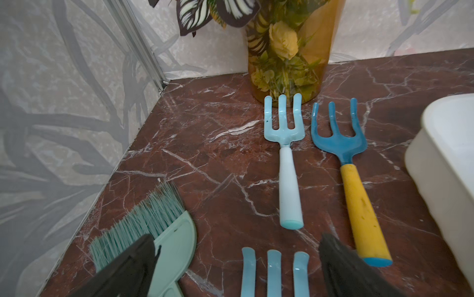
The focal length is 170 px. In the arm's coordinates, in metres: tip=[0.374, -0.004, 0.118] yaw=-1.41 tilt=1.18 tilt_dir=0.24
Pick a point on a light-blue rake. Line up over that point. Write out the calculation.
Light-blue rake: pixel (274, 272)
Going straight down, the gripper lands at: (255, 268)
Error right in the picture ≈ 0.020 m
Error up in the picture ≈ -0.004 m
Picture right, in the arm's axes = (cos(yaw), sin(yaw)) = (cos(-1.41), sin(-1.41)) = (0.160, -0.987)
Picture up, in the arm's axes = (-sin(yaw), cos(yaw)) = (0.987, 0.160)
Move = error right * picture right + error up * picture up = 0.020 * (0.160, -0.987) + (-0.004) * (0.987, 0.160) = (-0.001, -0.020) m
New position = tip + move = (0.374, -0.004) + (-0.001, -0.020) = (0.373, -0.024) m
Distance to move = sqrt((-0.001)^2 + (-0.020)^2) = 0.02002 m
Lined up to begin with (within 0.02 m)? 0.02002 >= 0.02, so no
